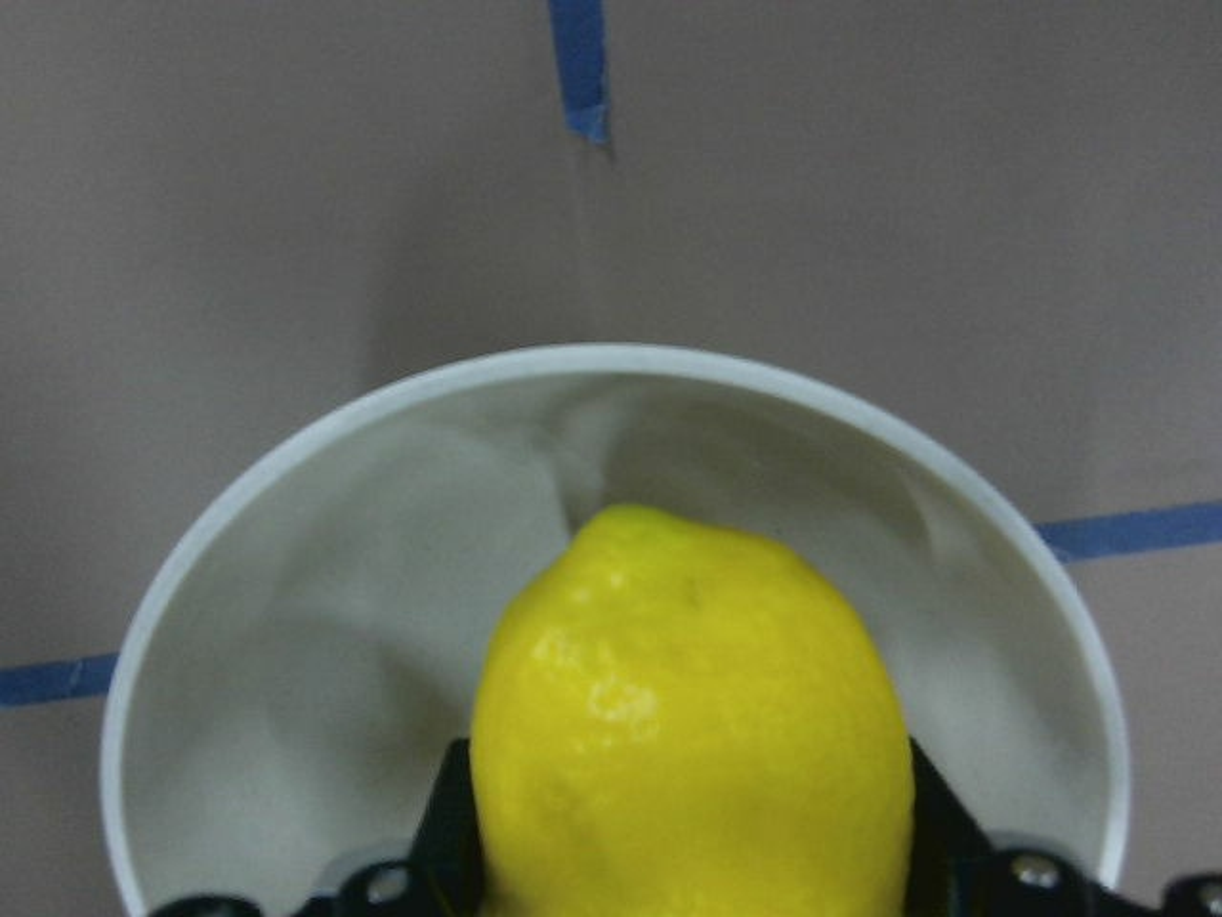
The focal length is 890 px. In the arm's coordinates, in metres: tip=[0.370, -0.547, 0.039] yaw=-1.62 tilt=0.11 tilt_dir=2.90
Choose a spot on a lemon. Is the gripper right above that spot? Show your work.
Lemon: at (694, 725)
Spot straight below the gripper: (670, 666)
Error right in the image ≈ 0.001 m
Error up in the image ≈ 0.028 m (measured in the arm's xy plane; from this camera angle, the point appears below the landing spot)
Image right, in the arm's axes = (cos(yaw), sin(yaw)) = (cos(-1.62), sin(-1.62)) = (-0.049, -0.999)
Image up, in the arm's axes = (-sin(yaw), cos(yaw)) = (0.999, -0.049)
Move = error right × image right + error up × image up = 0.001 × (-0.049, -0.999) + 0.028 × (0.999, -0.049) = (0.028, -0.002) m
Goal = tip + move = (0.370, -0.547) + (0.028, -0.002) = (0.398, -0.549) m
Length of the move = √(0.028² + (-0.002)²) = 0.028 m
Lined up (within 0.02 m)? 0.028 ≥ 0.02, so no
